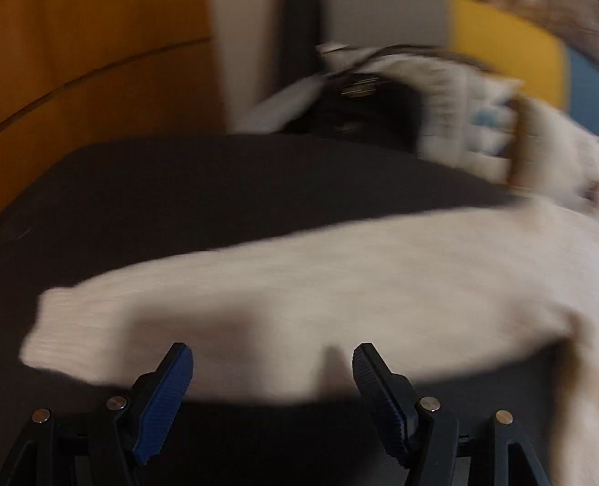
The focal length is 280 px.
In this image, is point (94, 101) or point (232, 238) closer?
point (232, 238)

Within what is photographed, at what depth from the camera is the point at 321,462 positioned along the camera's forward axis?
3.92 inches

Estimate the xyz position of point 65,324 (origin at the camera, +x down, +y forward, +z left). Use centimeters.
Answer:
(5.8, 15.3, 17.8)

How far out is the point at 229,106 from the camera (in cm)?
123.3

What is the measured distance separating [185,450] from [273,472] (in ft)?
0.146

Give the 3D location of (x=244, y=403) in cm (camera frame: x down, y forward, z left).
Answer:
(7.9, 12.1, 2.6)

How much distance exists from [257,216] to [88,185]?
0.294 m

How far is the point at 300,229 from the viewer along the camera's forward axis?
0.706 ft

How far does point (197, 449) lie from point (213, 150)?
0.337 m

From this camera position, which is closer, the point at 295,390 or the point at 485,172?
the point at 295,390

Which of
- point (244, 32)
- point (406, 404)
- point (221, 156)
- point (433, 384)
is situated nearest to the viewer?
point (406, 404)

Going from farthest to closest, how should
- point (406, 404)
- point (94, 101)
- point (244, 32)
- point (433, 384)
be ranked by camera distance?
point (244, 32) > point (94, 101) > point (433, 384) > point (406, 404)

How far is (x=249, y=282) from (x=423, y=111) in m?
0.559

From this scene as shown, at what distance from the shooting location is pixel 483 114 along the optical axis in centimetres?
52.5

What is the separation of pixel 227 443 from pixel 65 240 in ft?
0.914

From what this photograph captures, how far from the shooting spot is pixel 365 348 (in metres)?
0.106

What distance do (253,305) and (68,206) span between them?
32.5 cm

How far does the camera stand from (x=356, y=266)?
0.587ft

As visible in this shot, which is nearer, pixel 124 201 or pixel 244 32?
pixel 124 201

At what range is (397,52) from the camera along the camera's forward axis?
0.579 metres

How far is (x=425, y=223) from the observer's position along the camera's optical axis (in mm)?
204

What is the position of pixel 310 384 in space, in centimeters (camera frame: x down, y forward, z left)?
(7.1, 12.9, -0.7)

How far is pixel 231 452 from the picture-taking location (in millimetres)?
102
